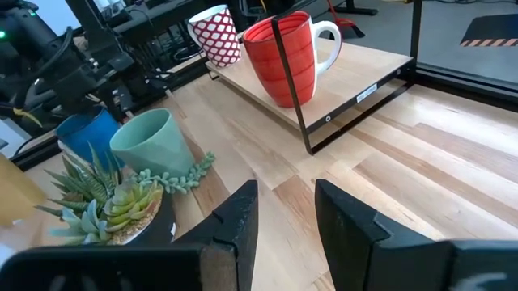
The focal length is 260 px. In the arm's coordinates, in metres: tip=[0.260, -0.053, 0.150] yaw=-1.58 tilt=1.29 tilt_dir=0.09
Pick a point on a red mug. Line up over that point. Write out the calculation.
Red mug: at (301, 31)
Where the gripper would land: below the picture
Error right in the picture ≈ 0.030 m
Error up in the picture ≈ 0.238 m
Picture right, in the arm's axes = (cos(yaw), sin(yaw)) = (cos(-1.58), sin(-1.58)) = (-0.009, -1.000)
Picture up, in the arm's axes = (-sin(yaw), cos(yaw)) = (1.000, -0.009)
Move = error right × picture right + error up × picture up = 0.030 × (-0.009, -1.000) + 0.238 × (1.000, -0.009) = (0.238, -0.032) m
New position = tip + move = (0.260, -0.053) + (0.238, -0.032) = (0.498, -0.085) m
Distance to move = √(0.238² + (-0.032)²) = 0.240 m
Lined up to begin with (within 0.02 m)? 0.240 ≥ 0.02, so no
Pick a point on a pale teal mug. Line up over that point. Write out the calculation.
Pale teal mug: at (148, 145)
Where the gripper would land: below the picture
Error right in the picture ≈ -0.182 m
Error up in the picture ≈ 0.179 m
Picture right, in the arm's axes = (cos(yaw), sin(yaw)) = (cos(-1.58), sin(-1.58)) = (-0.009, -1.000)
Picture up, in the arm's axes = (-sin(yaw), cos(yaw)) = (1.000, -0.009)
Move = error right × picture right + error up × picture up = -0.182 × (-0.009, -1.000) + 0.179 × (1.000, -0.009) = (0.181, 0.180) m
New position = tip + move = (0.260, -0.053) + (0.181, 0.180) = (0.441, 0.127) m
Distance to move = √(0.181² + 0.180²) = 0.255 m
Lined up to begin with (within 0.02 m)? 0.255 ≥ 0.02, so no
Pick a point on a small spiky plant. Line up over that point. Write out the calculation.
Small spiky plant: at (87, 184)
Where the gripper would land: below the picture
Error right in the picture ≈ -0.226 m
Error up in the picture ≈ 0.116 m
Picture right, in the arm's axes = (cos(yaw), sin(yaw)) = (cos(-1.58), sin(-1.58)) = (-0.009, -1.000)
Picture up, in the arm's axes = (-sin(yaw), cos(yaw)) = (1.000, -0.009)
Move = error right × picture right + error up × picture up = -0.226 × (-0.009, -1.000) + 0.116 × (1.000, -0.009) = (0.118, 0.225) m
New position = tip + move = (0.260, -0.053) + (0.118, 0.225) = (0.378, 0.172) m
Distance to move = √(0.118² + 0.225²) = 0.254 m
Lined up to begin with (within 0.02 m)? 0.254 ≥ 0.02, so no
